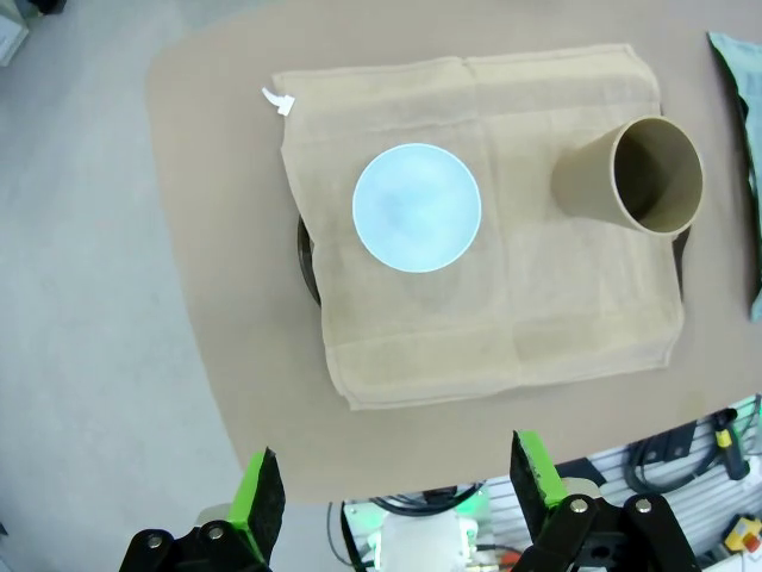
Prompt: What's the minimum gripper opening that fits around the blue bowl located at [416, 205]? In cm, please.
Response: 11.5 cm

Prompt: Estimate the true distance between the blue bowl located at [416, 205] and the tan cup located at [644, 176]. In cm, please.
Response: 21.3 cm

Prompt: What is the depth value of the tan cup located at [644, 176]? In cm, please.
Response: 32.3 cm

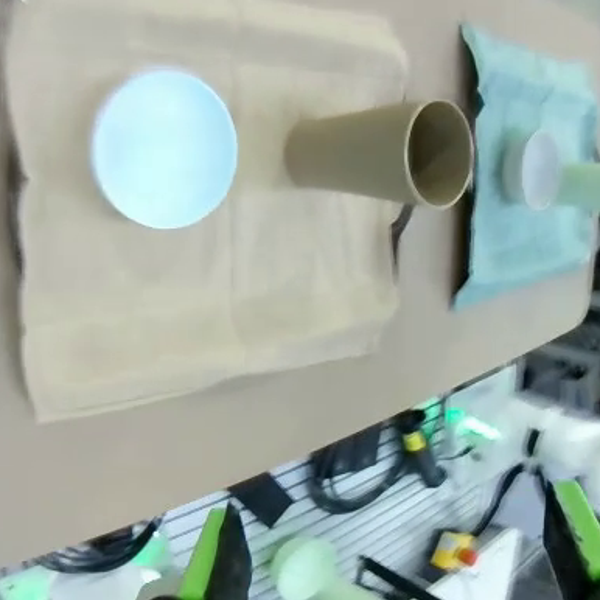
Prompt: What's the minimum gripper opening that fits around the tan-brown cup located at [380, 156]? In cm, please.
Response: 7.1 cm

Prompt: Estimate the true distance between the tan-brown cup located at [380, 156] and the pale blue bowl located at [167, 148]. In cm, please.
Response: 15.9 cm

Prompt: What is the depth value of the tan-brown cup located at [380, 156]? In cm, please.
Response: 41.1 cm

